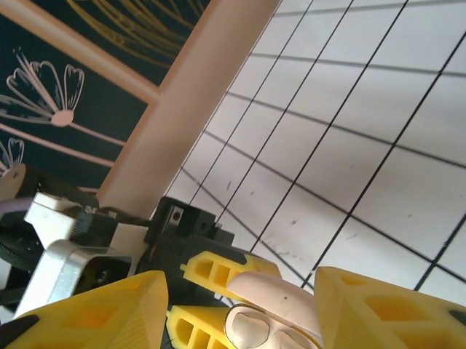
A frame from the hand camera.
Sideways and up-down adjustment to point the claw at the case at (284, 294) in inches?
0.8 inches right and 1.1 inches down.

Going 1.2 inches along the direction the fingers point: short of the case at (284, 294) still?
No.

